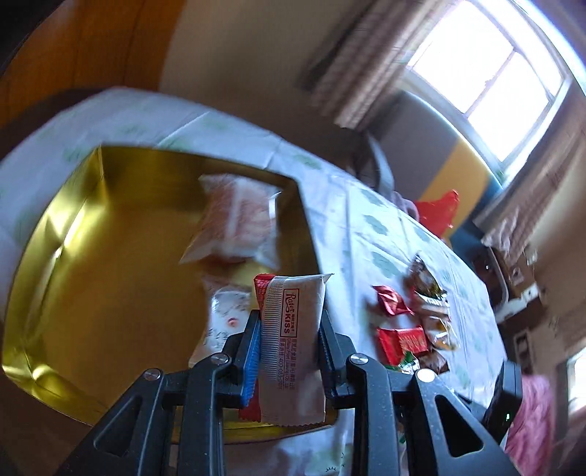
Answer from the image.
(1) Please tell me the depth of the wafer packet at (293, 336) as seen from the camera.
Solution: 9.9 centimeters
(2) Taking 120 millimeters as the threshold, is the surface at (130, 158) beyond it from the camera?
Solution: yep
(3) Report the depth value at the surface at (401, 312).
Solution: 29.1 centimeters
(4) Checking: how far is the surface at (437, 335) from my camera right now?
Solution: 27.7 centimeters
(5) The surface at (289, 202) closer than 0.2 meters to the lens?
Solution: nope
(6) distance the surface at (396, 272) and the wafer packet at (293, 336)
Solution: 32.7 centimeters
